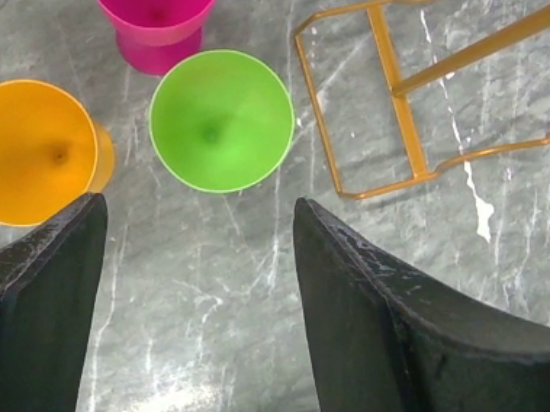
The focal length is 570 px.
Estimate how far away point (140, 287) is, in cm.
48.0
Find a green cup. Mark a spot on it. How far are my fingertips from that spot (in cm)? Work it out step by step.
Where the fingertips would meet: at (207, 207), depth: about 14.9 cm
Green cup: at (222, 116), depth: about 43.1 cm
Ahead = object depth - fingertip depth = 43.1 - 14.9 = 28.2 cm
Right of the fingertips: about 1.4 cm
Down from the fingertips: about -3.3 cm
Distance = sqrt(ahead^2 + right^2 + down^2) = sqrt(28.2^2 + 1.4^2 + (-3.3)^2) = 28.4 cm
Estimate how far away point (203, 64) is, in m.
0.34
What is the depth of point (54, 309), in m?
0.10
